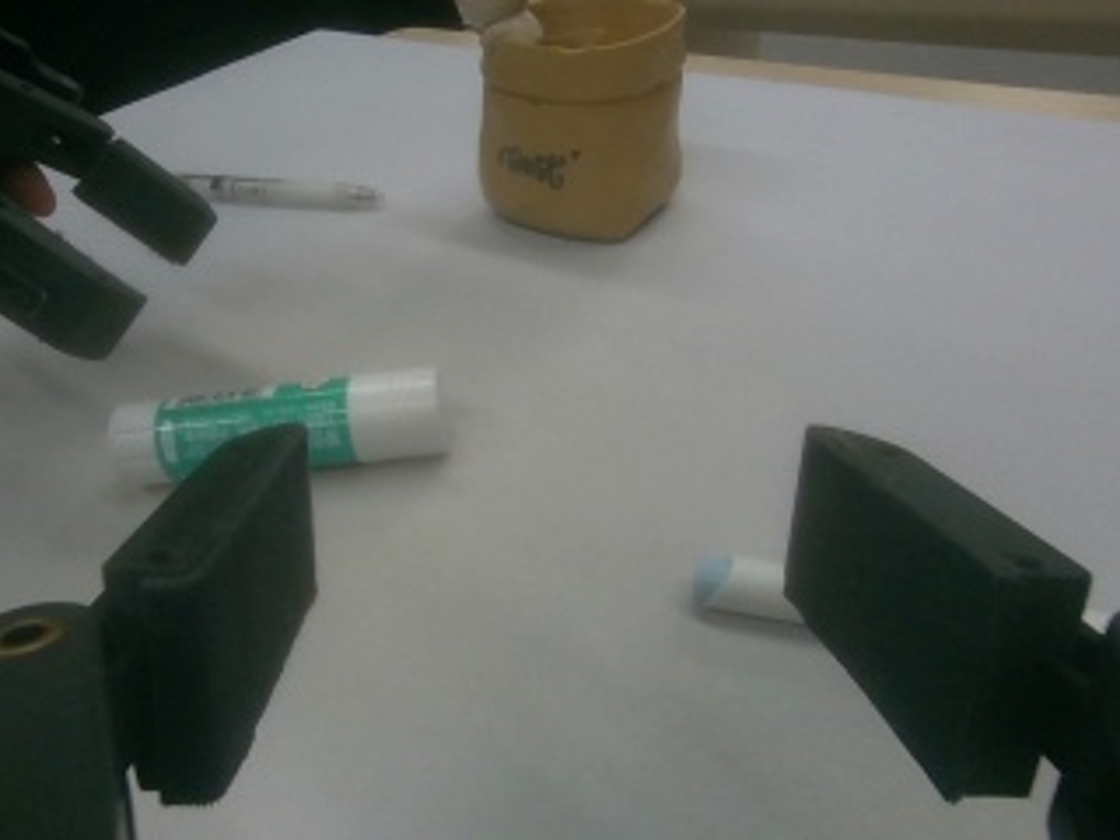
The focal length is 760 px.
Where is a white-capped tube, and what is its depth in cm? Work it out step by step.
Location: (372, 414)
Endpoints: (110, 446), (444, 410)
Span in the image = √((444 - 110)² + (446 - 410)²) = 336 px
True span ≈ 9.7 cm
Depth = focal length × true span / span in the image = 760 × 9.7 / 336 = 21.9 cm
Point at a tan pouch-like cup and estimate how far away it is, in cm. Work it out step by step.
Location: (579, 145)
Endpoints: (485, 116), (677, 122)
Span in the image = √((677 - 485)² + (122 - 116)²) = 192 px
True span ≈ 7.6 cm
Depth = focal length × true span / span in the image = 760 × 7.6 / 192 = 30.1 cm
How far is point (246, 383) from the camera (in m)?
0.269
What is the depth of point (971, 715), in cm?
6.9
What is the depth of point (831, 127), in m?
0.382
